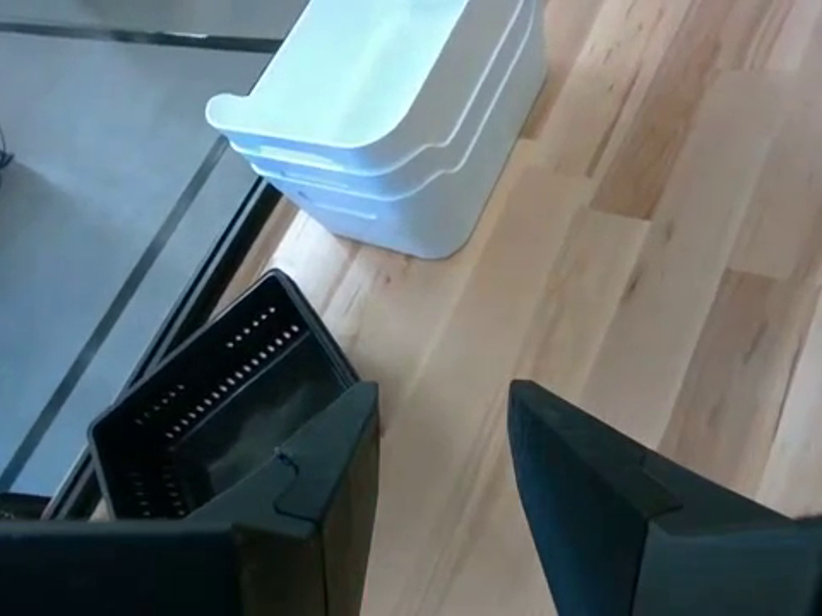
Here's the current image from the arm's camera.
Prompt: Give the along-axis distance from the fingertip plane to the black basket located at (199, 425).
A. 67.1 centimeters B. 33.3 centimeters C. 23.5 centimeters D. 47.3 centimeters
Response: C.

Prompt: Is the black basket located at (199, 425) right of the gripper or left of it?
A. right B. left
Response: B.

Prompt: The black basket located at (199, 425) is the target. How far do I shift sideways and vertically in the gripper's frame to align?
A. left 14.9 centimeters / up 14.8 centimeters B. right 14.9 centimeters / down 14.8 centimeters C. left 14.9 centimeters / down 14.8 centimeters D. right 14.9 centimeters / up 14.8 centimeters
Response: C.

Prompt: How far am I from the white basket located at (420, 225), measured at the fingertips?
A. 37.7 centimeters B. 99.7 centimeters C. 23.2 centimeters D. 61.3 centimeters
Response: C.

